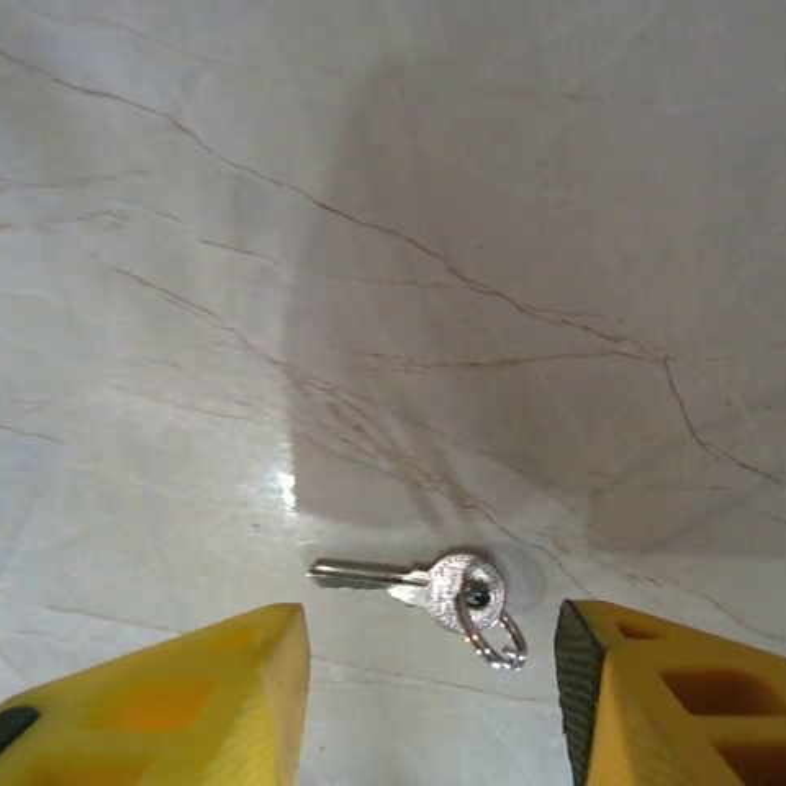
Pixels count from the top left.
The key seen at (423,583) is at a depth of 11.3cm.
